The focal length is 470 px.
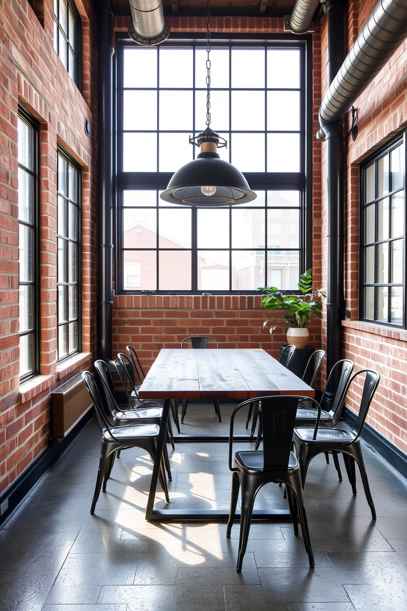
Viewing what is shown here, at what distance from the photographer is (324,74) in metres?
5.46

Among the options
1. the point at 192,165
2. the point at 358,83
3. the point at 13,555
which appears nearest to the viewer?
the point at 13,555

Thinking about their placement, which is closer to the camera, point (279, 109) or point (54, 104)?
point (54, 104)

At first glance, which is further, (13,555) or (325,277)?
(325,277)

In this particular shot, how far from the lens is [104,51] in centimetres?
530

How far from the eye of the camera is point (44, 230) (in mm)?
3564

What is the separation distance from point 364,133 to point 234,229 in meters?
1.93

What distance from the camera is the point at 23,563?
2.31m

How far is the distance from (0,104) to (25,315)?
1410 millimetres

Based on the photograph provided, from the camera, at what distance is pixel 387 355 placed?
150 inches

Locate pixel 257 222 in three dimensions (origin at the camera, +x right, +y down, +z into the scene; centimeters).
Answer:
(66, -102, 583)

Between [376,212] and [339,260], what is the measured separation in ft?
2.38

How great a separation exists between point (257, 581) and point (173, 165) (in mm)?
4770

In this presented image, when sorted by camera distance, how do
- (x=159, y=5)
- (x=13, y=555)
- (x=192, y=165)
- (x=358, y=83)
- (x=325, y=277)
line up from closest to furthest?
(x=13, y=555) → (x=192, y=165) → (x=358, y=83) → (x=159, y=5) → (x=325, y=277)

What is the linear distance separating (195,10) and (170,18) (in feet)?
1.03

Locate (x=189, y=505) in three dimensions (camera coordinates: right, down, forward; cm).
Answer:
(-9, 124, 294)

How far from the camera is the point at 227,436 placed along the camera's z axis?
4.16m

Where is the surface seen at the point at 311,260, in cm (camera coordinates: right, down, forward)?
(132, -55, 578)

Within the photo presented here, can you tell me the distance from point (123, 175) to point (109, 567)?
14.9 ft

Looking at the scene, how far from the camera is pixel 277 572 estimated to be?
7.35 ft

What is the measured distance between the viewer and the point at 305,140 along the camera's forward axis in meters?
5.83

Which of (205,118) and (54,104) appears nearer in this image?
(54,104)

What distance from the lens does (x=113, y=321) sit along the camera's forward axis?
5.63 m
